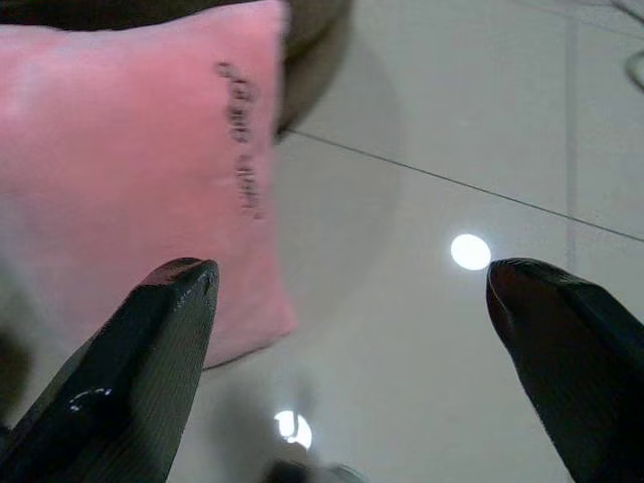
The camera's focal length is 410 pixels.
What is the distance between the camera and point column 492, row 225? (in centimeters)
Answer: Depth: 64.1 cm.
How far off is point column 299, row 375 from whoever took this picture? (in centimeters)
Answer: 49.9 cm.
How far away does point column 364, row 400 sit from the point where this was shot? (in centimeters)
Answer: About 49.7 cm from the camera.
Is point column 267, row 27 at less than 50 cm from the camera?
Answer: yes
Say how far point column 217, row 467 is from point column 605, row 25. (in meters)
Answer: Just about 1.124 m.
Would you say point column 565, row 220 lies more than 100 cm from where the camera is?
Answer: no
